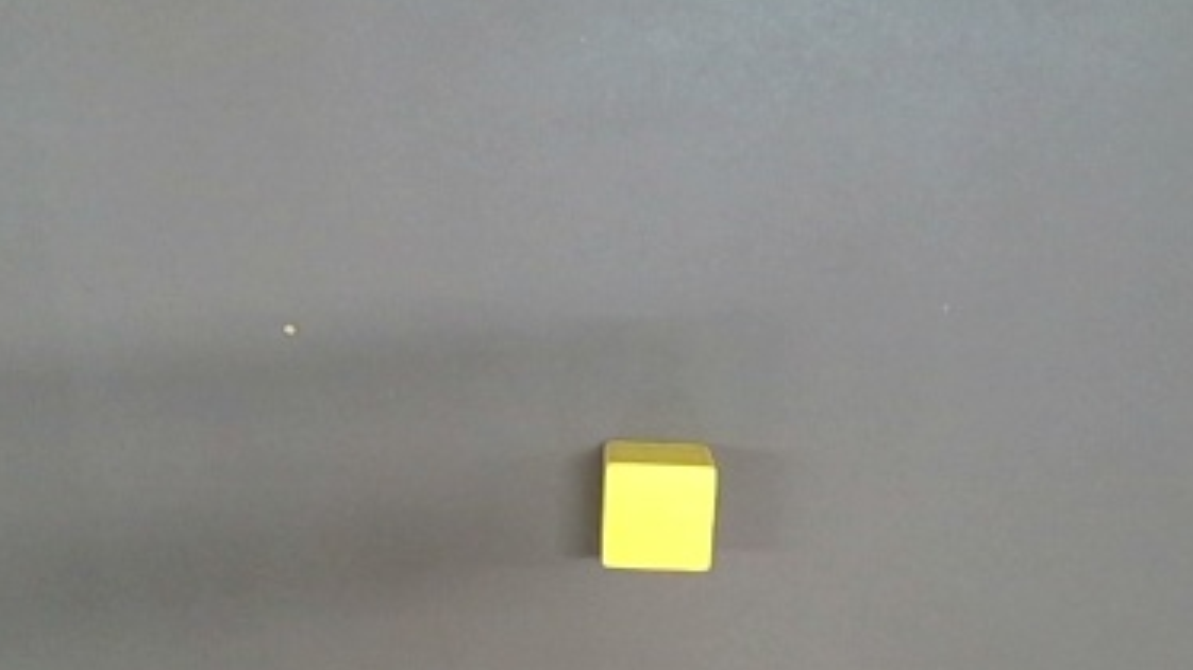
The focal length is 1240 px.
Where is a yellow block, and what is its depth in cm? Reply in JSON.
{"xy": [655, 483], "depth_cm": 54.7}
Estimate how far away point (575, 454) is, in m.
0.592
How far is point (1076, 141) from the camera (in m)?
0.561
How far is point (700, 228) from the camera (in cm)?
57.1
